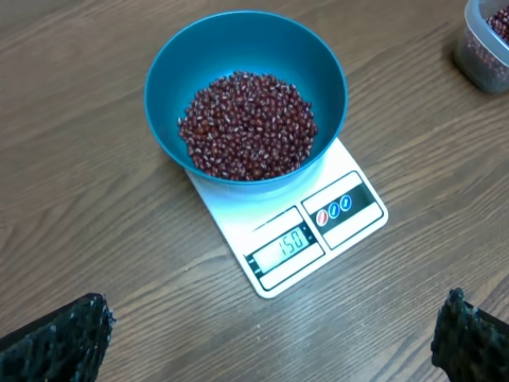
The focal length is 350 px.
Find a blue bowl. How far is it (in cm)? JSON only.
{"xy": [253, 41], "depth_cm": 33.4}
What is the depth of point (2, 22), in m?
0.42
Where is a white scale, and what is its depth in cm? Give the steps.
Position in the image: (290, 226)
Edge pixels: (226, 238), (354, 161)
Size in the image = √((354 − 226)² + (238 − 161)²) = 149 px
Real size ≈ 15.1 cm
Distance from the camera = focal length × real size ÷ size in the image = 350 × 15.1 ÷ 149 = 35.5 cm
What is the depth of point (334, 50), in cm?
43.0
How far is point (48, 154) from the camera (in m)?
0.37
